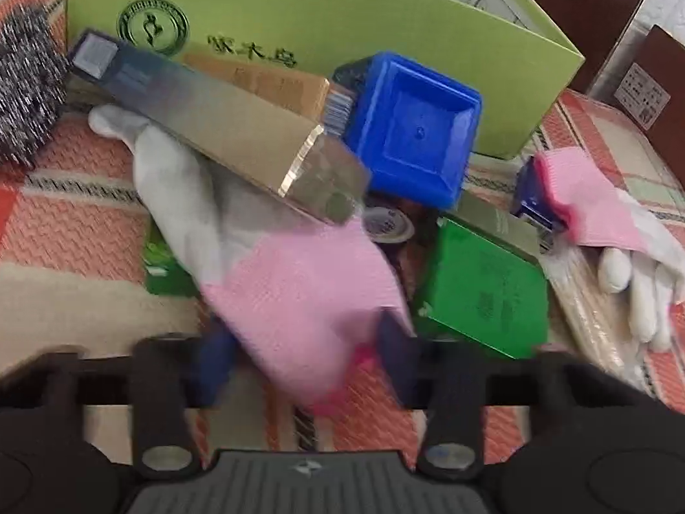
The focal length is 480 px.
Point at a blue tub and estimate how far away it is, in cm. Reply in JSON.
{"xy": [410, 128], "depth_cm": 18.7}
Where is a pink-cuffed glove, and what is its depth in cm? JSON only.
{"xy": [248, 242], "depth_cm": 15.1}
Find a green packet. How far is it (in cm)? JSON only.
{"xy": [162, 263], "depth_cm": 15.2}
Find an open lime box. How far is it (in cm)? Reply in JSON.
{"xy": [314, 21], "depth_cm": 21.7}
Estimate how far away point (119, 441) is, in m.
0.121
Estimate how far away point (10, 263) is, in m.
0.151
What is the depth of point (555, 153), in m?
0.248
